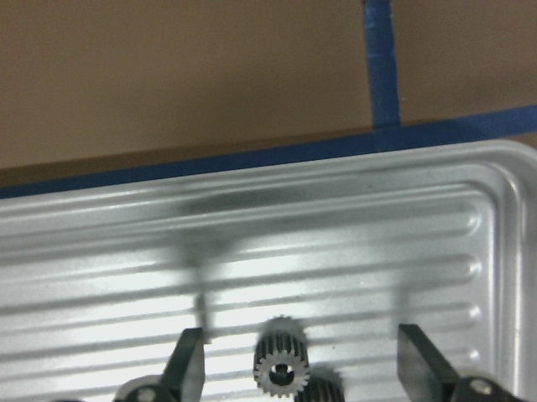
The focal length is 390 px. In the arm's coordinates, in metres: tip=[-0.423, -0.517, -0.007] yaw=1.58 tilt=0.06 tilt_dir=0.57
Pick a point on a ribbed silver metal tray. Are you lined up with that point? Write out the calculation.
Ribbed silver metal tray: pixel (358, 246)
Going straight down, the gripper lands at: (298, 341)
Error right in the picture ~ 0.022 m
Error up in the picture ~ 0.042 m
Picture right, in the arm's axes = (cos(yaw), sin(yaw)) = (cos(1.58), sin(1.58)) = (-0.009, 1.000)
Picture up, in the arm's axes = (-sin(yaw), cos(yaw)) = (-1.000, -0.009)
Move = error right * picture right + error up * picture up = 0.022 * (-0.009, 1.000) + 0.042 * (-1.000, -0.009) = (-0.042, 0.022) m
Goal = tip + move = (-0.423, -0.517) + (-0.042, 0.022) = (-0.465, -0.495) m
Distance to move = sqrt((-0.042)**2 + 0.022**2) = 0.047 m
Lined up (within 0.02 m)? 0.047 >= 0.02, so no
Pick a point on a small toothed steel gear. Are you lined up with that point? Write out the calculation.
Small toothed steel gear: pixel (280, 359)
Going straight down, the gripper lands at: (298, 341)
Error right in the picture ~ -0.008 m
Error up in the picture ~ 0.002 m
Picture right, in the arm's axes = (cos(yaw), sin(yaw)) = (cos(1.58), sin(1.58)) = (-0.009, 1.000)
Picture up, in the arm's axes = (-sin(yaw), cos(yaw)) = (-1.000, -0.009)
Move = error right * picture right + error up * picture up = -0.008 * (-0.009, 1.000) + 0.002 * (-1.000, -0.009) = (-0.002, -0.008) m
Goal = tip + move = (-0.423, -0.517) + (-0.002, -0.008) = (-0.425, -0.525) m
Distance to move = sqrt((-0.002)**2 + (-0.008)**2) = 0.008 m
Lined up (within 0.02 m)? 0.008 < 0.02, so yes
